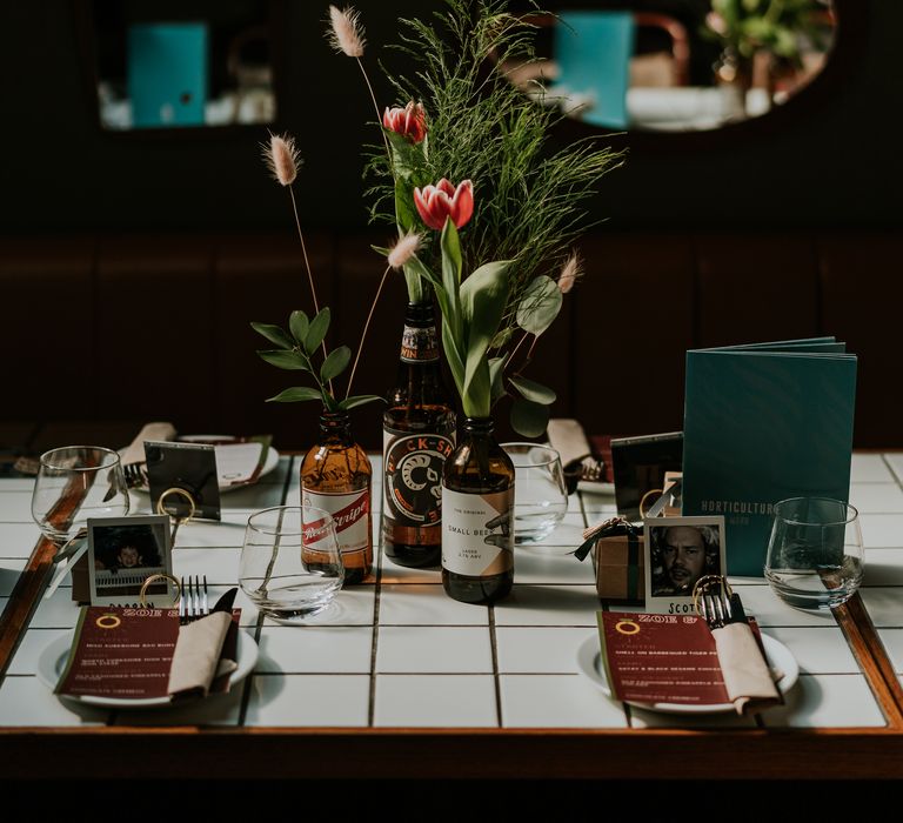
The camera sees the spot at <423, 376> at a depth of 1.87 m.
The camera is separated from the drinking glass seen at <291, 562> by 1.76 m.
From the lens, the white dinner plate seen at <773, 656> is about 1.70 m away.
